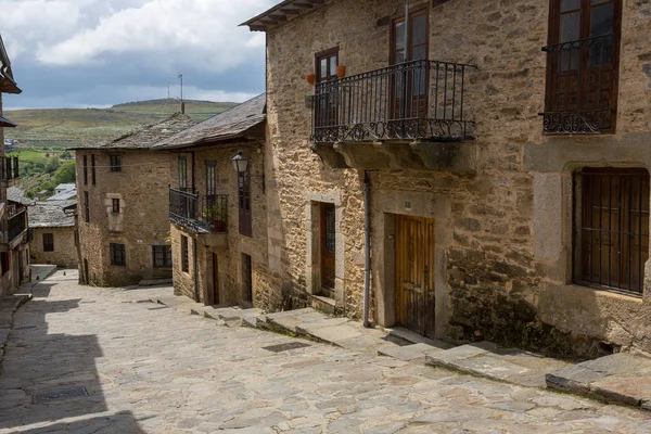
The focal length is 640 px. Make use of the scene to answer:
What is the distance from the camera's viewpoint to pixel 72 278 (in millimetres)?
36875

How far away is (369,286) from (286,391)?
350cm

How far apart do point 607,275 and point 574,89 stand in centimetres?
197

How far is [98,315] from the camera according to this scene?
1788cm

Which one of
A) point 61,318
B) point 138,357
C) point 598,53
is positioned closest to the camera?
point 598,53

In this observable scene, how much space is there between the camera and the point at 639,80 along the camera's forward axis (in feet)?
19.4

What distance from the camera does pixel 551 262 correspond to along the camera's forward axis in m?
6.96

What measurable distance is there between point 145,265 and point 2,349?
18.7 meters

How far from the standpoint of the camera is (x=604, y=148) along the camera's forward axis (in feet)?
20.6

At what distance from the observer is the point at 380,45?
9453 millimetres

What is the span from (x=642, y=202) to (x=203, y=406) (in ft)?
15.9

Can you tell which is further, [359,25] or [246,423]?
[359,25]

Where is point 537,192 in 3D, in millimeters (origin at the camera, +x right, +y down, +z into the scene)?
(2348, -270, 7043)

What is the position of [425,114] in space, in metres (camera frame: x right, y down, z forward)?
(1.33, -1.36, 8.45)

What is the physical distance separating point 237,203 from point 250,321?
165 inches

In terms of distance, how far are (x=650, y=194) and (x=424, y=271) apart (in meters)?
3.61

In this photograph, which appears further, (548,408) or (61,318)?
(61,318)

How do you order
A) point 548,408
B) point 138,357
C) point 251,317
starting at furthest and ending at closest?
point 251,317 → point 138,357 → point 548,408

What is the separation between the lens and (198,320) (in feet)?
49.2

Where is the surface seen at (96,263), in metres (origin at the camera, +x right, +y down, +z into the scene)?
(-11.14, 2.24, 30.88)

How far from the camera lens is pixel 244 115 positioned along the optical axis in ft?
52.2

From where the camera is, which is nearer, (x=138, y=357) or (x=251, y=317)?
(x=138, y=357)

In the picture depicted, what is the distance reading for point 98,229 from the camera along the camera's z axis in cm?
3027
